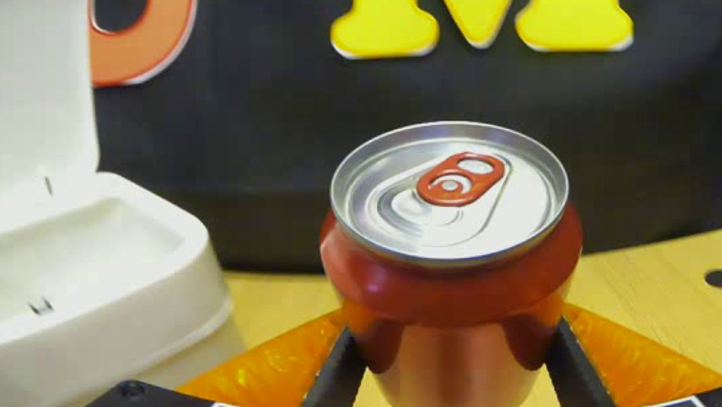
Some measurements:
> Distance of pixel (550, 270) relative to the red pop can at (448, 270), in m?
Estimated: 0.024 m.
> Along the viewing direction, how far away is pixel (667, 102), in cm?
Estimated at 40.8 cm.
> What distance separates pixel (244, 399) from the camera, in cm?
About 9.9 cm.
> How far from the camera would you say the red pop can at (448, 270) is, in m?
It's about 0.086 m away.
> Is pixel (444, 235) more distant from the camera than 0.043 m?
yes
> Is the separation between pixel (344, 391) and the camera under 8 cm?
no
